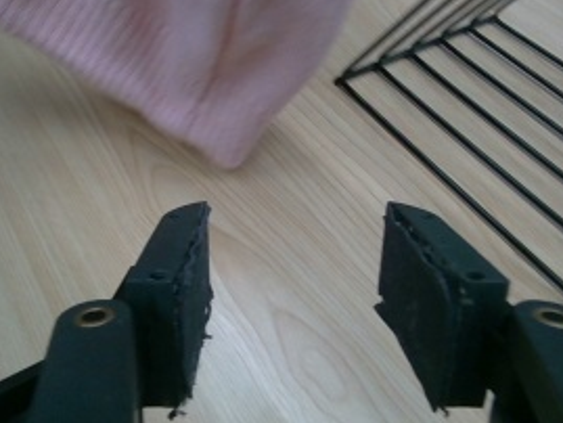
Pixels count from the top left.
Tell me the distance from the viewpoint to the spot at (168,95). In centimeters, please. Reply in plain English.
Answer: Estimated at 21.9 centimeters.
For this image, determine the depth of the spot at (317,277). In centimeters, please. Reply in plain English.
Answer: Close to 21.2 centimeters.
how much farther is the spot at (356,30) compared to the spot at (277,419)
In centimeters, please. Reply in plain English.
Answer: Around 15.5 centimeters, I think.
